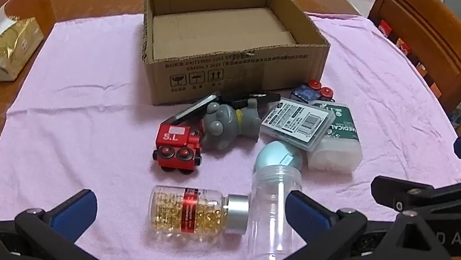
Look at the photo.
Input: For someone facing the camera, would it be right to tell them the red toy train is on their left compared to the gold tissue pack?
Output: Yes.
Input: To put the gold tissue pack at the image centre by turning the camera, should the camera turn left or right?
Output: Left.
